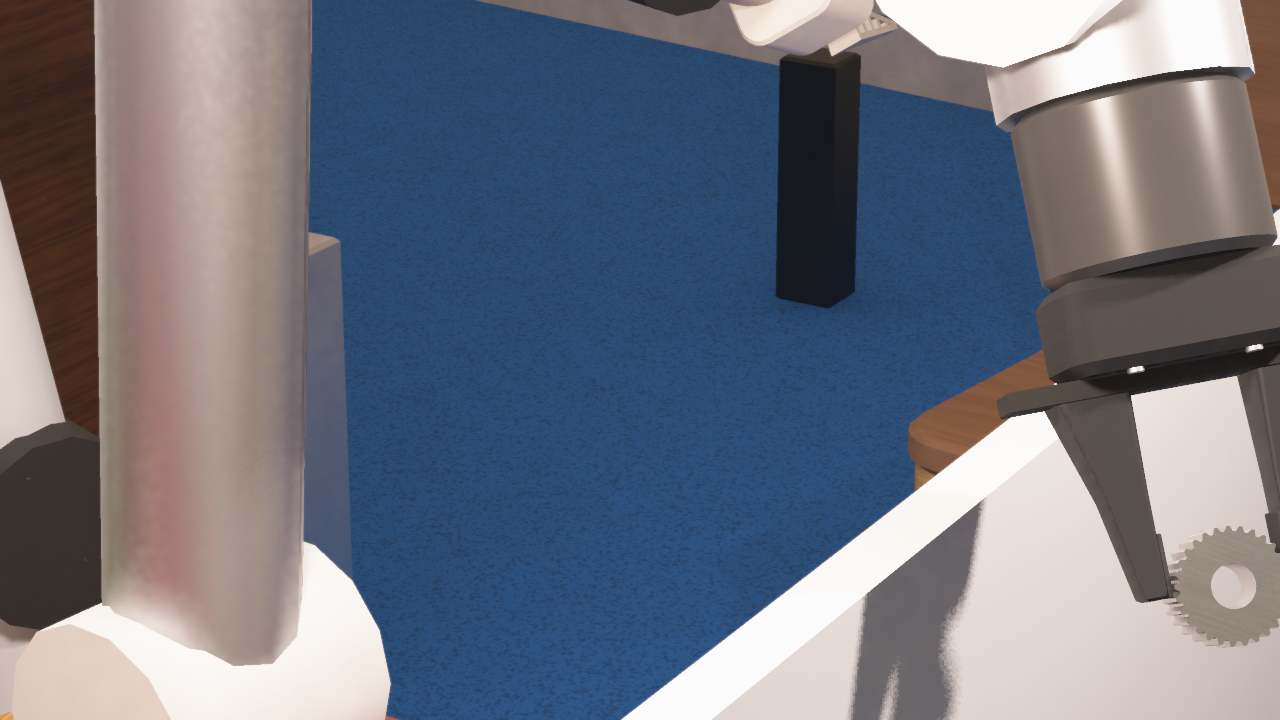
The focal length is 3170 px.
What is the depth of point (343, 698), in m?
1.187
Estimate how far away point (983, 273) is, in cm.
402.2
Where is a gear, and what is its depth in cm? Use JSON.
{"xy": [1197, 592], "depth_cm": 87.6}
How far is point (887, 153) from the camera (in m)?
4.491
